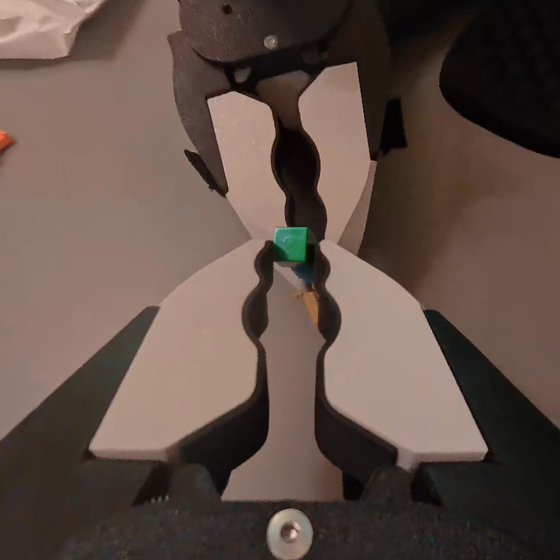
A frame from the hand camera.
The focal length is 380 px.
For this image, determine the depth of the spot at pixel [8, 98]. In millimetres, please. About 330 millimetres.
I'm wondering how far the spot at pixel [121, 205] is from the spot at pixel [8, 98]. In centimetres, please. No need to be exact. ~17 centimetres
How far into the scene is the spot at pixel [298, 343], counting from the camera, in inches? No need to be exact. The camera is 8 inches from the spot at pixel [298, 343].
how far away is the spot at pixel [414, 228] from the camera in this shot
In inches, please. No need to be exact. It's 9 inches away.
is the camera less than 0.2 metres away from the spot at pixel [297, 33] Yes
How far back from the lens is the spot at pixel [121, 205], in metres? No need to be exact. The spot at pixel [121, 205] sits about 0.27 metres away.
